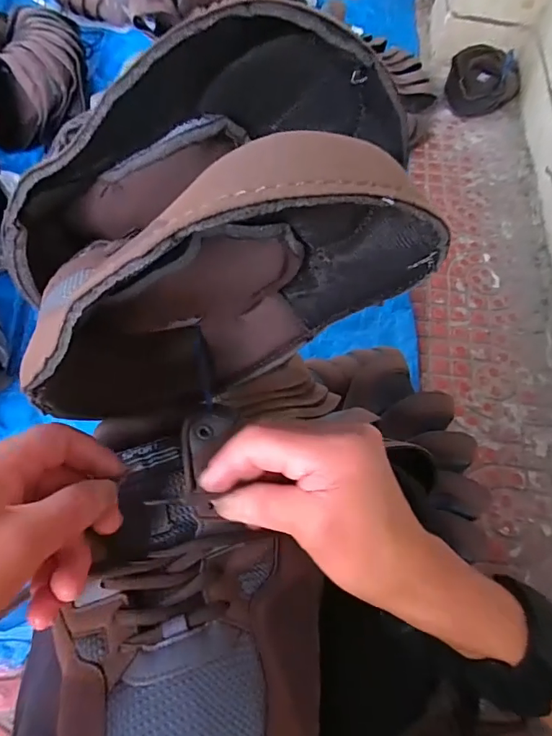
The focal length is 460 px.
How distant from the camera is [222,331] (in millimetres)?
311

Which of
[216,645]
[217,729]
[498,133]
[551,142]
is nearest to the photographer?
[217,729]

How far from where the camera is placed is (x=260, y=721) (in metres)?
0.190

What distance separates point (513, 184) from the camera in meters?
1.085

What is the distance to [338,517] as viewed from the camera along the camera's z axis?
0.186 m

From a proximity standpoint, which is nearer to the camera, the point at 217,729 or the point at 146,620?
the point at 217,729

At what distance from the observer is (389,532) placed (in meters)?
0.190

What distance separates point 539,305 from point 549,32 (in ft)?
2.227

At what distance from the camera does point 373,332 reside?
90.3 centimetres

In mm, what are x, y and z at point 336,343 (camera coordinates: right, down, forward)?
(116, -47, 891)

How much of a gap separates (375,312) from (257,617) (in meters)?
0.747

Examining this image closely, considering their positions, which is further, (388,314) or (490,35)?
(490,35)

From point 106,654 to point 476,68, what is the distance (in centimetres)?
148.9

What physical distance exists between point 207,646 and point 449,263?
0.940 m

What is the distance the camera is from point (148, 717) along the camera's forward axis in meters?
0.186

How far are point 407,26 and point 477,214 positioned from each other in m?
0.654

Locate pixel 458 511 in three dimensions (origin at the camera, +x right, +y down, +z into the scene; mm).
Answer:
(209, 164, 531)

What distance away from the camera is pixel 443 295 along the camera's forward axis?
95.9 cm

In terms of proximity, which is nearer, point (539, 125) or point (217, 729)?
point (217, 729)

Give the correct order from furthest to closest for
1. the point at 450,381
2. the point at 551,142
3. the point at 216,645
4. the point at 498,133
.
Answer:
the point at 498,133 → the point at 551,142 → the point at 450,381 → the point at 216,645

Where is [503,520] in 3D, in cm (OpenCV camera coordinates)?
(36.8, 24.7, 74.7)

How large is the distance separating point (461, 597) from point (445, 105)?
1323mm

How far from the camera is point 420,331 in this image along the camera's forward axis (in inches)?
36.83
